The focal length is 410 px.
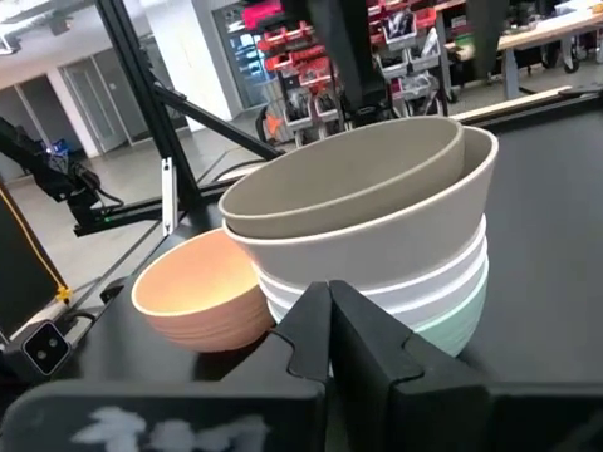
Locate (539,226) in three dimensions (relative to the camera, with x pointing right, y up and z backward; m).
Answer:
(0.236, -0.001, -0.406)

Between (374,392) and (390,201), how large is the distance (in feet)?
0.43

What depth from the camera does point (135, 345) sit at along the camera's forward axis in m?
0.40

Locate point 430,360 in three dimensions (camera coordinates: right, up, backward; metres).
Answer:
(0.020, -0.021, -0.063)

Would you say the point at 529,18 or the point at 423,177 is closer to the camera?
the point at 423,177

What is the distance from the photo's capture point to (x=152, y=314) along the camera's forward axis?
1.002ft

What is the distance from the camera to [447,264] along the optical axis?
20.1 cm

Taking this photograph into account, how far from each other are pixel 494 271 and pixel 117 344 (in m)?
0.38

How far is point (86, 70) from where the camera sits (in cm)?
387.7

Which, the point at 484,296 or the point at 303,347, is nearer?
the point at 303,347

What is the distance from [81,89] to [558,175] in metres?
4.46

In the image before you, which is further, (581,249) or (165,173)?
(165,173)

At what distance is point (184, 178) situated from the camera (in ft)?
2.39

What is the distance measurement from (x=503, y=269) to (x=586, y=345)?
0.10 metres

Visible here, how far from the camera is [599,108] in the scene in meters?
0.64

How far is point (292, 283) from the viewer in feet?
0.69

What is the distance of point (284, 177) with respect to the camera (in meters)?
0.31
